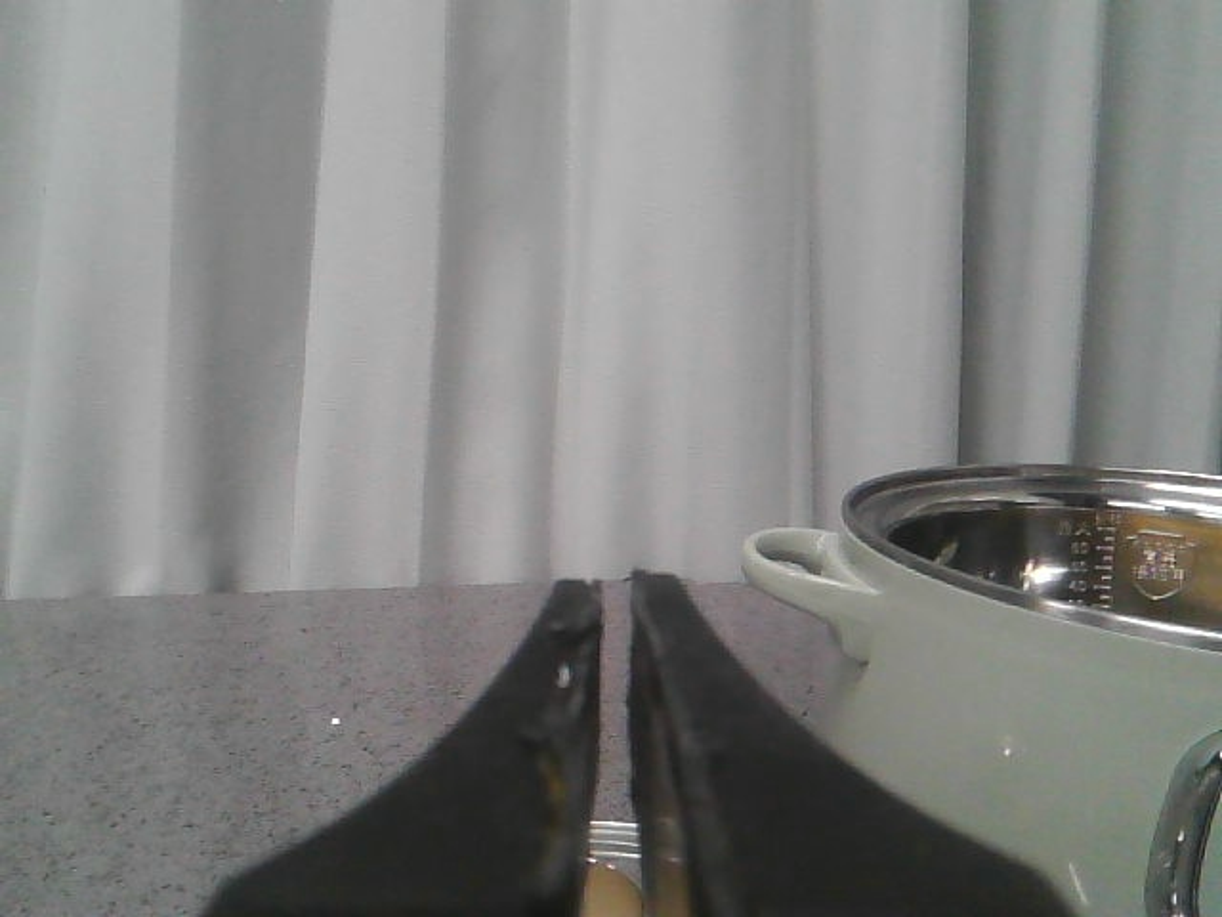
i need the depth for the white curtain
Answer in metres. 0.647 m
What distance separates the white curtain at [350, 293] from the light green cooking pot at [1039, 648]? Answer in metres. 0.515 m
